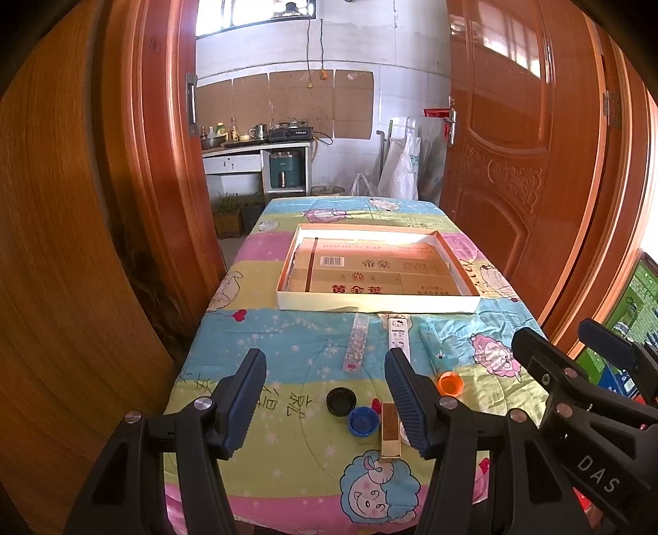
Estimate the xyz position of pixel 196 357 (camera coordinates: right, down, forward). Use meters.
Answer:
(-0.165, 0.087, 0.281)

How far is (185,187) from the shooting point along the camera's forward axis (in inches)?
11.12

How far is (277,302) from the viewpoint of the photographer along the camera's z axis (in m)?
0.368

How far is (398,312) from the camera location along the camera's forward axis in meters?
0.348

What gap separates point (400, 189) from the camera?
4.887ft

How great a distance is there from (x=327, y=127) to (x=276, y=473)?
90.38 inches

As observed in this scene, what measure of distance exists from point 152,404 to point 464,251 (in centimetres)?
62.6

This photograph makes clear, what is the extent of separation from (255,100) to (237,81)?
28.0 centimetres

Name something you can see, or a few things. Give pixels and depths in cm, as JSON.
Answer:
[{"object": "shallow cardboard tray", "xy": [370, 307], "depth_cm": 34.5}, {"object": "black cap", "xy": [341, 401], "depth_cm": 24.1}, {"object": "gold lighter", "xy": [390, 430], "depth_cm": 20.1}, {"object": "blue cap", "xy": [362, 421], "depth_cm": 21.8}, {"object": "kitchen counter", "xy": [255, 148], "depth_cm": 151.9}, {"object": "colourful cartoon quilt", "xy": [288, 354], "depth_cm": 29.3}]

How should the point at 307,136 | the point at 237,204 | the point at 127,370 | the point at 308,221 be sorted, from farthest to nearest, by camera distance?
the point at 237,204, the point at 307,136, the point at 308,221, the point at 127,370

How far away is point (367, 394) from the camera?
25.2 centimetres

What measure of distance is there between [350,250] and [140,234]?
36.2 centimetres

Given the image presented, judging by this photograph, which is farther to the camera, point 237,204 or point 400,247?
point 237,204

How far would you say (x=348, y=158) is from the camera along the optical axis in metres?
2.025

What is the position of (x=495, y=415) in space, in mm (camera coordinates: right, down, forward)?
(60, 46, 67)

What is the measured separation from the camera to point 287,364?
28.2 centimetres

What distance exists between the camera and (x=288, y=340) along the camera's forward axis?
1.019 feet

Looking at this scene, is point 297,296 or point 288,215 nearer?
point 297,296
